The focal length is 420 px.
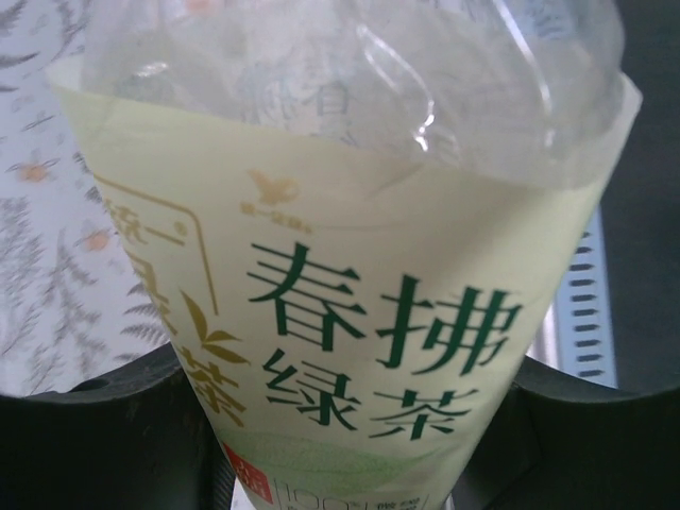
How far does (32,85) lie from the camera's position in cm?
27.8

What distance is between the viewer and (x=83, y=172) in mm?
278

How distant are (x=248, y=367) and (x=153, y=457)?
0.078 feet

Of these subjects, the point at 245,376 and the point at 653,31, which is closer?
the point at 245,376

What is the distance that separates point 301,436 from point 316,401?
0.010 m

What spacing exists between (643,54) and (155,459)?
400 millimetres

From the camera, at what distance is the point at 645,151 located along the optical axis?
1.004 ft

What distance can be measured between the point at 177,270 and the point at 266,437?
35 mm

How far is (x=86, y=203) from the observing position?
27.7cm

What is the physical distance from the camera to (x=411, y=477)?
7.7 centimetres

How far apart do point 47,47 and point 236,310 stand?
322mm

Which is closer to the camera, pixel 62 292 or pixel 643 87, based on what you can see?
pixel 62 292

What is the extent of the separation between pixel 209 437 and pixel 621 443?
81 mm

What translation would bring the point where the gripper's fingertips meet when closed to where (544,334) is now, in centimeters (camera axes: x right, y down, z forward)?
(14.7, 3.7, 14.5)

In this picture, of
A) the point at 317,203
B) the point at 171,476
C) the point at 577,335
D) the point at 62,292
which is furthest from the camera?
the point at 577,335

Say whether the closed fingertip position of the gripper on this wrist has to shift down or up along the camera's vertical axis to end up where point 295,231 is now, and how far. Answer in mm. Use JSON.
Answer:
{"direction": "up", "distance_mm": 22}

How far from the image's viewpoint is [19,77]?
278 mm

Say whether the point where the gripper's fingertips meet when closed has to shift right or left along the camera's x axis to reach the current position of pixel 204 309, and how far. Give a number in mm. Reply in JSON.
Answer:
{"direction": "left", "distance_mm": 21}

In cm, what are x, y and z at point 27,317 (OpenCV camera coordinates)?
(-20.4, 4.0, 27.2)

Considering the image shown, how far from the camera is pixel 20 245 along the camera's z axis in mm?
274

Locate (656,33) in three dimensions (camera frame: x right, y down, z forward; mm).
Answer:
(240, -167, 310)

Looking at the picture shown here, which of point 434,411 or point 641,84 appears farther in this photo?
point 641,84

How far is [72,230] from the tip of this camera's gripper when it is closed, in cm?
22.1

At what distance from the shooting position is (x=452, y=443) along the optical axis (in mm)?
74

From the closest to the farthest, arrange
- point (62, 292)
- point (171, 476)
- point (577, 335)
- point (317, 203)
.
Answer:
point (317, 203), point (171, 476), point (62, 292), point (577, 335)

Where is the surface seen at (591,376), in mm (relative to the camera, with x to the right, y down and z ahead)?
(183, 86, 295)

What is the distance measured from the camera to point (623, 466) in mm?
45
